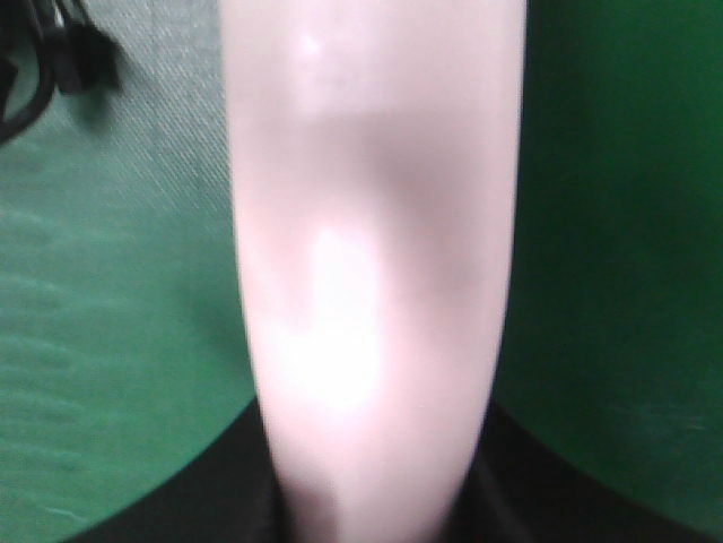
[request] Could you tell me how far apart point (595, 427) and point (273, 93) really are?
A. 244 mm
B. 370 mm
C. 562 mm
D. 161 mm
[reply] D. 161 mm
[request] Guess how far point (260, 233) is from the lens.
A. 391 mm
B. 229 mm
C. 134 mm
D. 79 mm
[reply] D. 79 mm
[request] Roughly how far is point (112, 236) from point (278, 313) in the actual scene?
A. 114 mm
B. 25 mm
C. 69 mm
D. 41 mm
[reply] A. 114 mm
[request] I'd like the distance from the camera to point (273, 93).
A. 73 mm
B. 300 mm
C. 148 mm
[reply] A. 73 mm
